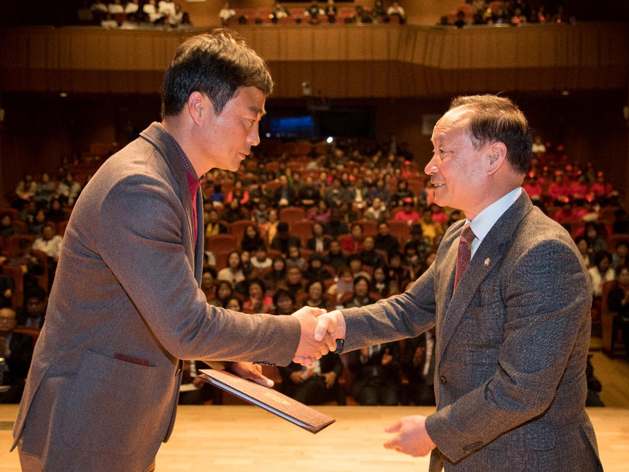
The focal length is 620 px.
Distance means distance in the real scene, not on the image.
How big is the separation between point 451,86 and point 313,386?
11356mm

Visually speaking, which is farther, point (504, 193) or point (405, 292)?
point (405, 292)

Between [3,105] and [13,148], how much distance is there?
96 centimetres

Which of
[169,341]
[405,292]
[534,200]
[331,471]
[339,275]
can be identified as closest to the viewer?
[169,341]

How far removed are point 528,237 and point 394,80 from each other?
45.3ft

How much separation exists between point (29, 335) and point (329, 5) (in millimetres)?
13609

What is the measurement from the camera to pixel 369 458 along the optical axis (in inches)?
120

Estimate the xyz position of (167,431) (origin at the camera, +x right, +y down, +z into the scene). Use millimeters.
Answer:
(-353, 472, 1488)

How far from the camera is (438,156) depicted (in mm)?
1569

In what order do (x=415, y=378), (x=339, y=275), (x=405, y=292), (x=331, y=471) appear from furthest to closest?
1. (x=339, y=275)
2. (x=415, y=378)
3. (x=331, y=471)
4. (x=405, y=292)

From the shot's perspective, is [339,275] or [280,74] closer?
[339,275]

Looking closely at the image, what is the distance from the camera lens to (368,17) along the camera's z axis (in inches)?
575

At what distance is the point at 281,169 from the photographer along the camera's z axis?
1340 centimetres

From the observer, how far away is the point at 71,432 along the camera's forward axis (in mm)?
1282

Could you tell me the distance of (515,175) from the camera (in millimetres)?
1517

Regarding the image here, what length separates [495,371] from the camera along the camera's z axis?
1431mm

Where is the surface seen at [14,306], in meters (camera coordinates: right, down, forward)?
(-3.17, 0.74, 6.52)

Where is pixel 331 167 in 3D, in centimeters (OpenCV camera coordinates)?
(40, -156, 1419)

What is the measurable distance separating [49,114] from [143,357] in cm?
1618

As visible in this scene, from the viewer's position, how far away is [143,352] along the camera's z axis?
1.34 meters

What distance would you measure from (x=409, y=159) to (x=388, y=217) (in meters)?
6.41

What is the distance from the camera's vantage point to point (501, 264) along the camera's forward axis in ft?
4.70

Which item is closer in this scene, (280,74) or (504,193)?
(504,193)
